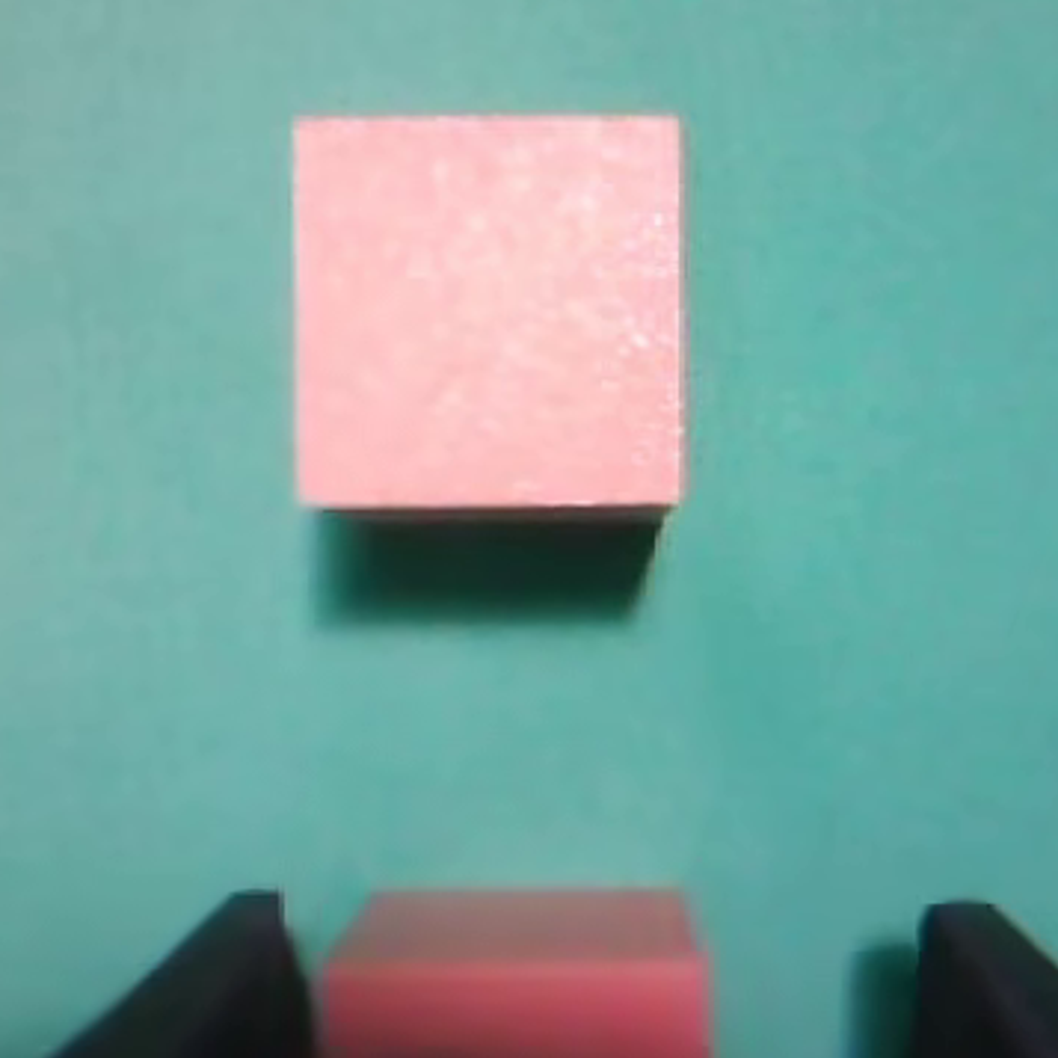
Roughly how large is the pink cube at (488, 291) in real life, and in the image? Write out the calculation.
Actual size ≈ 3.0 cm
Edges: (488, 120), (488, 511)
Apparent size = 511 - 120 = 391 px
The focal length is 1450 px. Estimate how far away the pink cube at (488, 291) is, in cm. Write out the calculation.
Distance = focal length × actual size / apparent size = 1450 × 3.0 / 391 = 11.1 cm
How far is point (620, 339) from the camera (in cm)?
11.2
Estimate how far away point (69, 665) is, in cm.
13.8
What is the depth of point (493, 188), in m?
0.111
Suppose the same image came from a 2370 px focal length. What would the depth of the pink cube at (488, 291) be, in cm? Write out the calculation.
Distance = focal length × actual size / apparent size = 2370 × 3.0 / 391 = 18.2 cm
